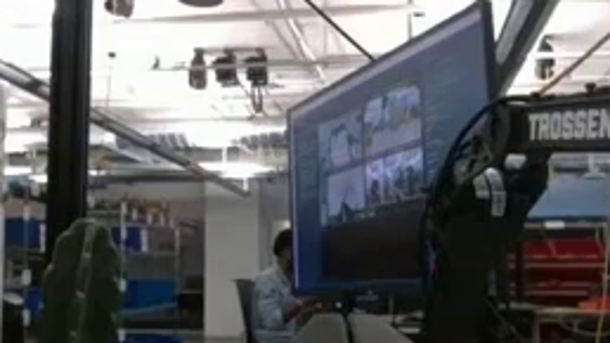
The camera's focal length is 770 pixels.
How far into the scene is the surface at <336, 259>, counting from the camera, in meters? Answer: Roughly 1.436 meters.
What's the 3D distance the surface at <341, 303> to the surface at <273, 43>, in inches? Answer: Roughly 148.4 inches.
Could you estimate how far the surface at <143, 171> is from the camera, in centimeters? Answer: Roughly 512.3 centimeters.
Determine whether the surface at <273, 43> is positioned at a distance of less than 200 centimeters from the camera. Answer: No.
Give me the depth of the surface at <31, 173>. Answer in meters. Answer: Roughly 5.231 meters.
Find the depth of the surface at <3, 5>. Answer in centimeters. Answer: Roughly 405.6 centimeters.
